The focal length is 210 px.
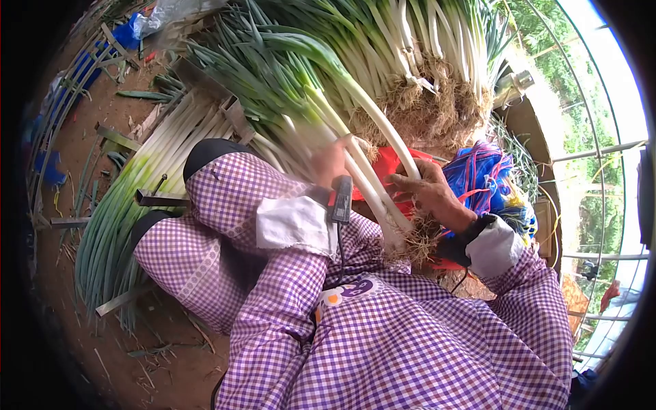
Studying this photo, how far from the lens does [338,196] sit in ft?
1.004

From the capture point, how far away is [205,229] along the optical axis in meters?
0.306

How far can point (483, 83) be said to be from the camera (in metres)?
0.548

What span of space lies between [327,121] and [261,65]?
13.23 inches

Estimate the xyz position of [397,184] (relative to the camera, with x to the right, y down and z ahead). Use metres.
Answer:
(0.108, -0.023, 0.348)

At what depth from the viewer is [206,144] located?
284 millimetres

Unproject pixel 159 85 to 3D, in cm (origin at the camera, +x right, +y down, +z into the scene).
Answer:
(-93.1, -59.8, 70.1)

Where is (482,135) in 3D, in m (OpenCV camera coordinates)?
(0.832, -0.354, 0.931)

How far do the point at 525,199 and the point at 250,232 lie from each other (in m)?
1.126

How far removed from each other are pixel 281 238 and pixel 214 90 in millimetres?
533

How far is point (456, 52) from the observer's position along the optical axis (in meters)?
0.494

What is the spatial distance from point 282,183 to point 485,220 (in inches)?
12.98

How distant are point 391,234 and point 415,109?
1.460ft

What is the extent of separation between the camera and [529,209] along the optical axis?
0.707 meters

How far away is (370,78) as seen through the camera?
0.608 meters

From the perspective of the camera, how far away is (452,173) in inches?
25.90

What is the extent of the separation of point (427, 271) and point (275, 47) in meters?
1.133

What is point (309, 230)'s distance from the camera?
0.289m
